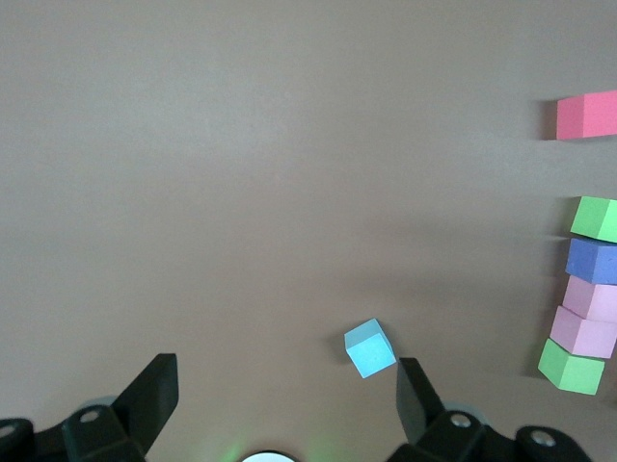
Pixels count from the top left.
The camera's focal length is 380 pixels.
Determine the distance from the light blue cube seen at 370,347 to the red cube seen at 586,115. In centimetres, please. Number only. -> 46
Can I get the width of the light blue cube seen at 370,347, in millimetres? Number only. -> 67
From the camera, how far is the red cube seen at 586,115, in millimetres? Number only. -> 520
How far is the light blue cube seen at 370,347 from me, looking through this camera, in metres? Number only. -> 0.59
